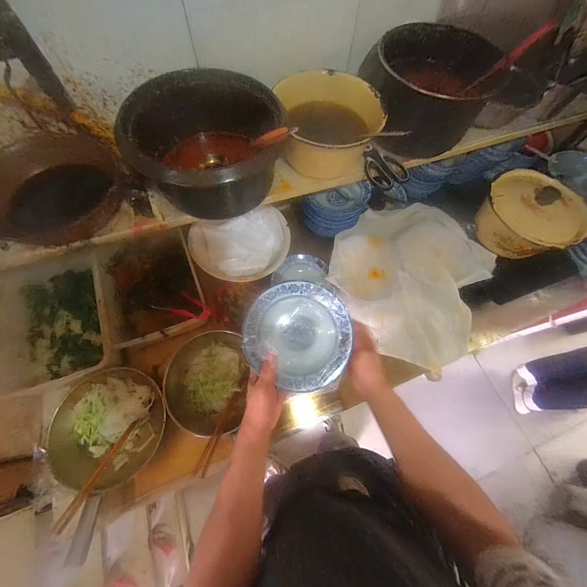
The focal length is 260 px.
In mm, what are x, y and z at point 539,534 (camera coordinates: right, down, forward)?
(1059, 1037, 1127)

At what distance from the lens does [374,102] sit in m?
0.48

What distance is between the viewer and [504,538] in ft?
1.03

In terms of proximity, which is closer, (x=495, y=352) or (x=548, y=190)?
(x=548, y=190)

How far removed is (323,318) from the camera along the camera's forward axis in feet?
1.43

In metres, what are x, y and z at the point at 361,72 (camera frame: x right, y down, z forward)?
(0.145, -0.471, 0.557)

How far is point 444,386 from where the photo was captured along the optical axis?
4.782ft

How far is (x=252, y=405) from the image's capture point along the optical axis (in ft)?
1.25

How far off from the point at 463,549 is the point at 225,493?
0.983 ft

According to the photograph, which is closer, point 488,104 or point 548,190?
point 488,104

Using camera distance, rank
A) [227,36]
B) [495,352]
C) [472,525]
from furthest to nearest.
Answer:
1. [495,352]
2. [227,36]
3. [472,525]

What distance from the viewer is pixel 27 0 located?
332 mm

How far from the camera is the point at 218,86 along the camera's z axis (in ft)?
1.43

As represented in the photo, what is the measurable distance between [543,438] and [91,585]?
73.72 inches

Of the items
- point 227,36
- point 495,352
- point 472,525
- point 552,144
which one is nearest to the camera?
point 472,525

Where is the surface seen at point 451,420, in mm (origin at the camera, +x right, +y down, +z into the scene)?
(855, 686, 1422)

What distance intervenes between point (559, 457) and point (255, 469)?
167.6 centimetres

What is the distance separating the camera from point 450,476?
362 mm

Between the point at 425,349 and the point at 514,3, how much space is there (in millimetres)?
760

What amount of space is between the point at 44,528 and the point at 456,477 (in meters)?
0.74

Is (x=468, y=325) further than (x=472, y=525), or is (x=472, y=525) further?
(x=468, y=325)

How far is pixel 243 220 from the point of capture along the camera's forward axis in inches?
29.56

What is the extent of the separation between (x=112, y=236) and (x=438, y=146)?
664mm
